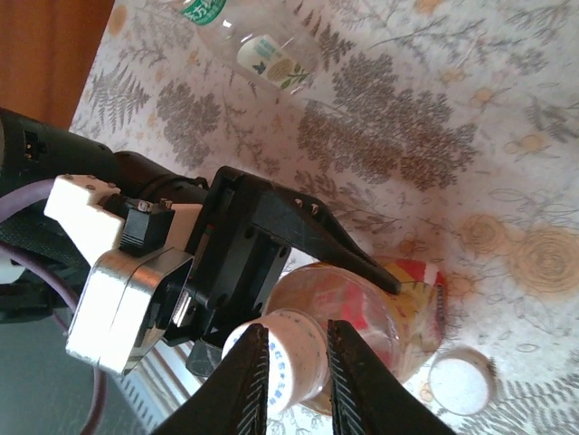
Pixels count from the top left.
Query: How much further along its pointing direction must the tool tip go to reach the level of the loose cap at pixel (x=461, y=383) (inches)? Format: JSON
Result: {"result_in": 4}
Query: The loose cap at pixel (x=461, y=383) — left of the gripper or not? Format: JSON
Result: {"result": false}
